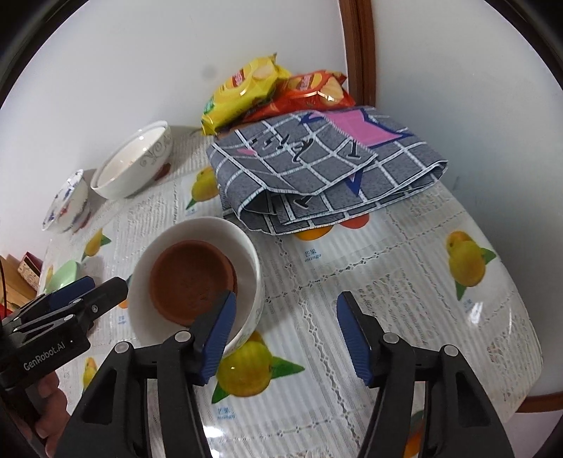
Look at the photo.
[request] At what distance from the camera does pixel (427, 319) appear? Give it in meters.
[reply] Maybe 0.155 meters.
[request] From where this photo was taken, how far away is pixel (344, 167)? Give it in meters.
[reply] It's 0.226 meters away.
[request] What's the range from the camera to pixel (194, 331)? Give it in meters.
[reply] Close to 0.078 meters.
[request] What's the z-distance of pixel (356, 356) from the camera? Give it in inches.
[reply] The camera is 3.1 inches from pixel (356, 356).
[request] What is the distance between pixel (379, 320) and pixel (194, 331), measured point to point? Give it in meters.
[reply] It's about 0.149 meters.
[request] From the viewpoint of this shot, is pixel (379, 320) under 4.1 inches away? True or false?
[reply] False
